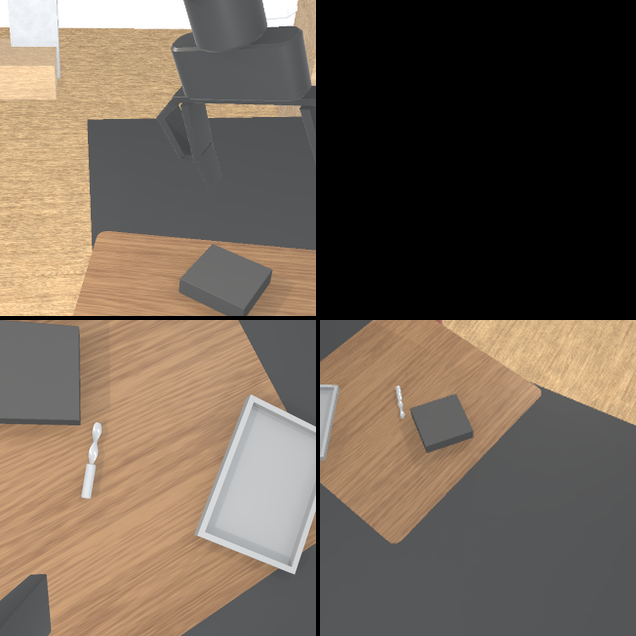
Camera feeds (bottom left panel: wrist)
Prompt: Tell me how much farther the gripper must advance to line up with the box.
[1] 3.1 cm [2] 6.4 cm [3] 26.7 cm [4] 13.0 cm
Response: 3

Prompt: Tell me how much farther the gripper must advance to line up with the drill bit.
[1] 27.7 cm [2] 12.8 cm [3] 5.9 cm
Response: 1

Prompt: Tell me how much farther the gripper must advance to line up with the tray.
[1] 17.3 cm [2] 32.9 cm
Response: 2

Prompt: For alignment with the box, how should the TCP move sideways and vertically in the tool frame?
[1] right: 16.5 cm and up: 10.0 cm [2] left: 16.5 cm and up: 10.0 cm [3] left: 16.5 cm and down: 10.0 cm [4] right: 16.5 cm and down: 10.0 cm
Response: 2

Prompt: What would it take, sideways and vertically, for the arm to point at the drill bit?
[1] right: 10.7 cm and up: 0.8 cm [2] left: 10.7 cm and up: 0.8 cm
Response: 2

Prompt: Estimate the left/right move needed to align the gripper with the tray.
[1] right: 8.8 cm [2] left: 8.8 cm
Response: 1

